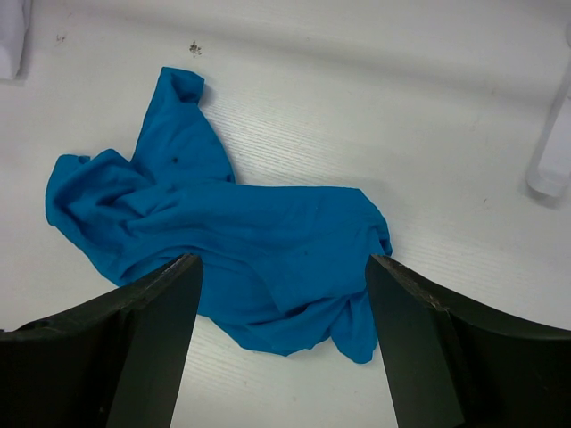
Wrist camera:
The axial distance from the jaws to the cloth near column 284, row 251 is 3.9 in.
